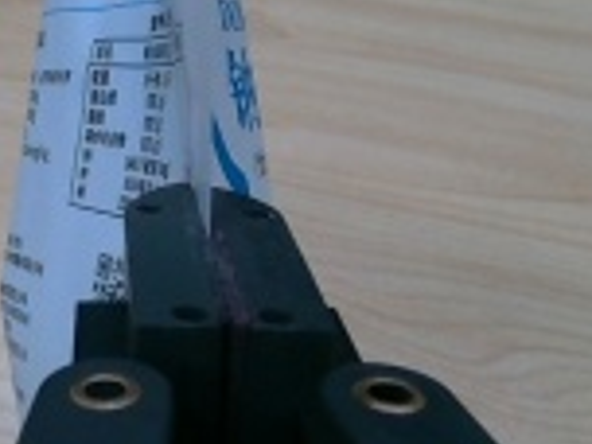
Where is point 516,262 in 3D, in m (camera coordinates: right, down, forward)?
(0.062, 0.012, 0.263)

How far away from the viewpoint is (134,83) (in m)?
0.12

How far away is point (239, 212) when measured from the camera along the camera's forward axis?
0.351 feet

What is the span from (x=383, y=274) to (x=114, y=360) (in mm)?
187

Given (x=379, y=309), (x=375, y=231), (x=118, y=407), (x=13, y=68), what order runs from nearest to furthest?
(x=118, y=407) → (x=379, y=309) → (x=375, y=231) → (x=13, y=68)

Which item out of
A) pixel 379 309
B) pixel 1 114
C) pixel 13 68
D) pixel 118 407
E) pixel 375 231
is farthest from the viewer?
pixel 13 68

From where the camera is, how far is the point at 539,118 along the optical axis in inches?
12.44

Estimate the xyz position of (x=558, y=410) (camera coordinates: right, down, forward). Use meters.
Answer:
(0.063, 0.047, 0.224)

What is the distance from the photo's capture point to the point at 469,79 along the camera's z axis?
1.098 feet

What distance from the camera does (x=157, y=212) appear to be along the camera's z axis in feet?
0.34

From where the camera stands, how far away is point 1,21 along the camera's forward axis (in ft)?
1.24

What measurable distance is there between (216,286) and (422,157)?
0.22 metres

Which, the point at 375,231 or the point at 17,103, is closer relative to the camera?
the point at 375,231

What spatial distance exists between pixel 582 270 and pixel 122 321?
0.640 ft

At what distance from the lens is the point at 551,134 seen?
1.016 feet

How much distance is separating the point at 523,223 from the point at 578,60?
0.10m

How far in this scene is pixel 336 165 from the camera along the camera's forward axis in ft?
0.97

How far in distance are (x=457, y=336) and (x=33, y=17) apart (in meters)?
0.25

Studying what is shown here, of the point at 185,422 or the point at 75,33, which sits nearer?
the point at 185,422

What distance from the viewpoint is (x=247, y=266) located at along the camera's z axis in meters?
0.09

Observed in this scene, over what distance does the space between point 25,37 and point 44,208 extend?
0.25 m

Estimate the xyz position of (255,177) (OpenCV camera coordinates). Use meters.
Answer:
(-0.006, -0.006, 0.123)

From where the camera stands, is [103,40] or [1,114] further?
[1,114]
